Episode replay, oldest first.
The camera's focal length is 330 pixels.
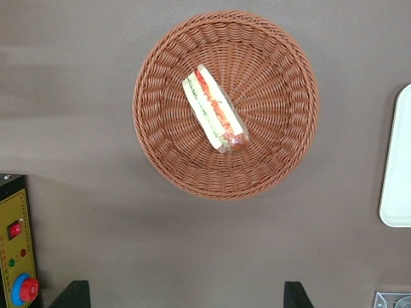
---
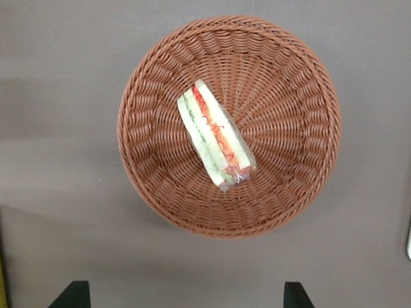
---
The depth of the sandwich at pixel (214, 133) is 0.39 m.
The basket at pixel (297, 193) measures 0.29 m across.
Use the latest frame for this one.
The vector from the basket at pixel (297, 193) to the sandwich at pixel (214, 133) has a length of 0.16 m.
